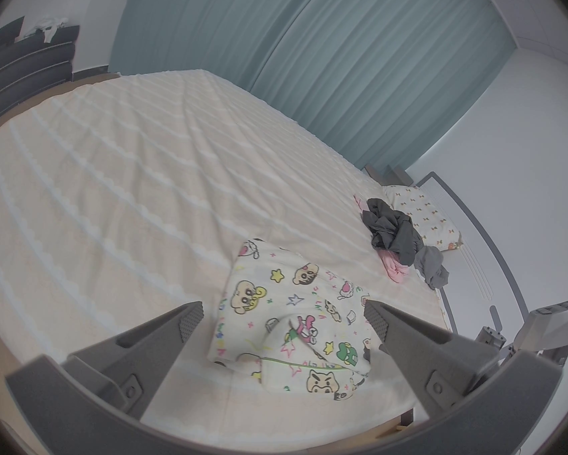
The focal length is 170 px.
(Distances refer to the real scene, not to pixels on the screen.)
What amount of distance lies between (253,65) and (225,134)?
108.7cm

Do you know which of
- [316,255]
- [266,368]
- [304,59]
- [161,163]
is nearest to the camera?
[266,368]

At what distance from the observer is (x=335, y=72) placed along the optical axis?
101.5 cm

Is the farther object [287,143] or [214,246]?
[287,143]

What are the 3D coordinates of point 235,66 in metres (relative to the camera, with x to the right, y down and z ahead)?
(-0.384, -1.253, 1.007)

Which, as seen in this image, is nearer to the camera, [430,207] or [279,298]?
[279,298]

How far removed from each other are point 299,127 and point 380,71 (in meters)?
0.880

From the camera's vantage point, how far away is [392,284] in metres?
0.532

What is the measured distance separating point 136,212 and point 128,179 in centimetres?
7.5

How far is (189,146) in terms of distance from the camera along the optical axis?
0.359m

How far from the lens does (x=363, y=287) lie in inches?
16.92

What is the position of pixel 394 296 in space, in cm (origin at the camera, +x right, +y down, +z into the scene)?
(36.5, 23.1, 49.6)

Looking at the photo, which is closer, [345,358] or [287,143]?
[345,358]

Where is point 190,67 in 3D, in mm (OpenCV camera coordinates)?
(-774, -1309, 980)

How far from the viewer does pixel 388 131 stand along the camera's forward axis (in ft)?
4.356

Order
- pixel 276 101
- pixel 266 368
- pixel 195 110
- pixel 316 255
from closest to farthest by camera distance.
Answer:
1. pixel 266 368
2. pixel 316 255
3. pixel 195 110
4. pixel 276 101

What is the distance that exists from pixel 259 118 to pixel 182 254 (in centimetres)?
77.7

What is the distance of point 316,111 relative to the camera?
125.8 cm

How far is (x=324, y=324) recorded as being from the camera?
0.794 feet

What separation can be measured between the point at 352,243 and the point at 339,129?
4.127 ft

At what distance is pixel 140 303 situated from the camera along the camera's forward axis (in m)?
0.164

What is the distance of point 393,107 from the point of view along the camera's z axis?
1.144 meters
